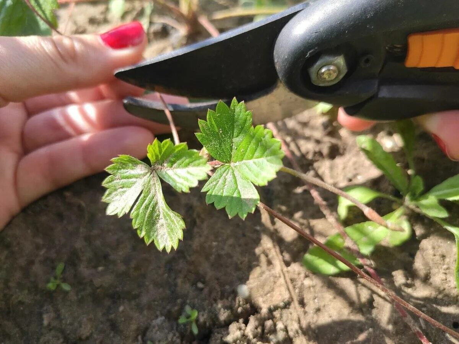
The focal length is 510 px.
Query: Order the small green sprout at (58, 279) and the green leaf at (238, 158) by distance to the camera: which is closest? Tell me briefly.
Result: The green leaf is nearer.
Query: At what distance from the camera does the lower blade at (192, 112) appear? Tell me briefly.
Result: 172 millimeters from the camera.
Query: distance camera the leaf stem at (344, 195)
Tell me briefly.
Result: About 154 millimeters.
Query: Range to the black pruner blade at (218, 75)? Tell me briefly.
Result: Somewhere near 164 millimeters.
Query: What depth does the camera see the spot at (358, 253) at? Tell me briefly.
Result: 169 millimeters or so.
